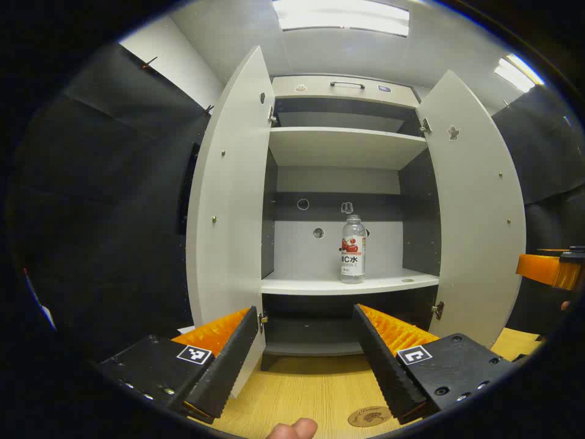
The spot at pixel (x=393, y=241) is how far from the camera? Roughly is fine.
around 67 cm
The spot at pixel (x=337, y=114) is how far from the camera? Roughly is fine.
around 56 cm
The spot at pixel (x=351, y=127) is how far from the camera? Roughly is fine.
around 63 cm
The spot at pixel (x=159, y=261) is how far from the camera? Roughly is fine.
around 73 cm
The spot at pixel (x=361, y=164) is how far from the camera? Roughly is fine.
around 67 cm
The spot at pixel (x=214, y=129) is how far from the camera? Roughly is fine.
around 18 cm
